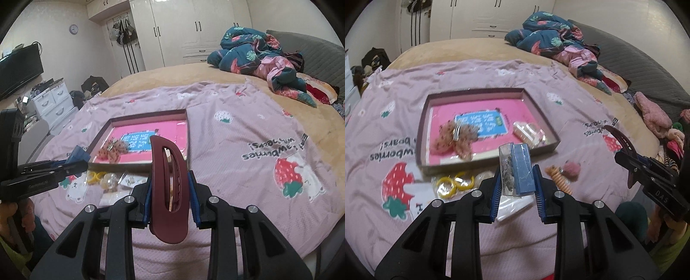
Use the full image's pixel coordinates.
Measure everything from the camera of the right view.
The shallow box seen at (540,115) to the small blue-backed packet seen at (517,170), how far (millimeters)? About 280 millimeters, straight-line.
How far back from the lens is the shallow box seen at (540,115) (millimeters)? Roughly 357 millimeters from the viewpoint.
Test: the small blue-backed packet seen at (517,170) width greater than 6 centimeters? nope
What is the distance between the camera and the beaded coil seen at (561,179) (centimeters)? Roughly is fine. 25 centimeters from the camera.
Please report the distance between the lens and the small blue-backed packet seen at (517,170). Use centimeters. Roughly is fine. About 10 centimeters.
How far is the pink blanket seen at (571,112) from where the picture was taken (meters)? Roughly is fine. Estimated at 0.43 meters.
